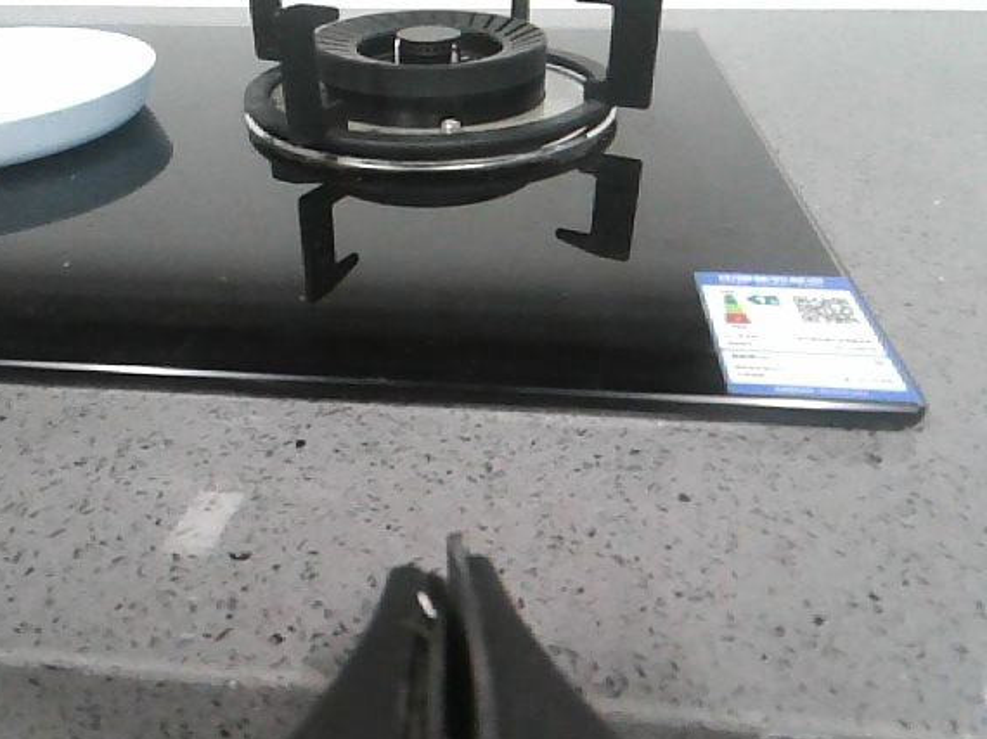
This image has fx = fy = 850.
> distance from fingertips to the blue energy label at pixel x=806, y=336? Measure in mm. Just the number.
164
